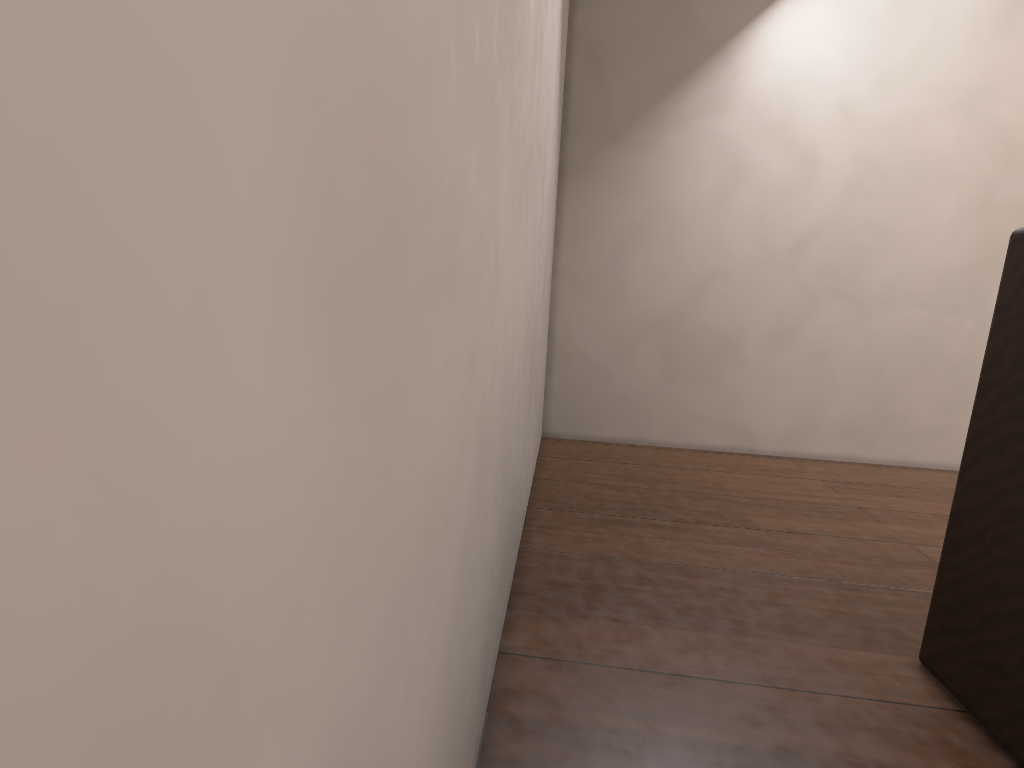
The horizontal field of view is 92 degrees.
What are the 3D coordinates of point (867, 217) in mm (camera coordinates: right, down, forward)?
(1579, -740, 2193)

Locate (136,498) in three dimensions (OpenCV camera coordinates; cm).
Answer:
(-8.2, 2.5, 10.8)

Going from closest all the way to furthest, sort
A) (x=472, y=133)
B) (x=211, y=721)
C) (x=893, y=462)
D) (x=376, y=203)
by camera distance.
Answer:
(x=211, y=721)
(x=376, y=203)
(x=472, y=133)
(x=893, y=462)

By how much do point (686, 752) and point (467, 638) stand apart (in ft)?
1.565

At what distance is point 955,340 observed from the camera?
7.333 feet

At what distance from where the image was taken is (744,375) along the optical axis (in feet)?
7.757

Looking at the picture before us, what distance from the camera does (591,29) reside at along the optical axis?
2193 millimetres

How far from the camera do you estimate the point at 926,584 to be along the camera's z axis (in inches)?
51.68

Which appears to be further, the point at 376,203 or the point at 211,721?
the point at 376,203

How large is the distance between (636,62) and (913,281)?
158.0 centimetres

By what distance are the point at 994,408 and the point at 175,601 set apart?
1.199 metres

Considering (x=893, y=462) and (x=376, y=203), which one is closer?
(x=376, y=203)

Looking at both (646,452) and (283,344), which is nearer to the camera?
(283,344)

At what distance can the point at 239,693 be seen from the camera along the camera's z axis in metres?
0.149

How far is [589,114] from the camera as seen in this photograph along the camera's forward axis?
2.251m

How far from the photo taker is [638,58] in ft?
7.187

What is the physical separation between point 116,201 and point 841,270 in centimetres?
270.1

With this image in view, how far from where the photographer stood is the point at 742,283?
229.7 cm

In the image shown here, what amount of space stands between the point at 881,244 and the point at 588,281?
4.265 ft

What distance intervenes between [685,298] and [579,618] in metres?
1.687

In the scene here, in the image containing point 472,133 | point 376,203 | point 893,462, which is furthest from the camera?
point 893,462

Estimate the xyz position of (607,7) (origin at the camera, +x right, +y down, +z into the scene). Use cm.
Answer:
(42.0, -165.6, 217.1)

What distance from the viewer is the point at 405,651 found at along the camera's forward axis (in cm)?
32.5
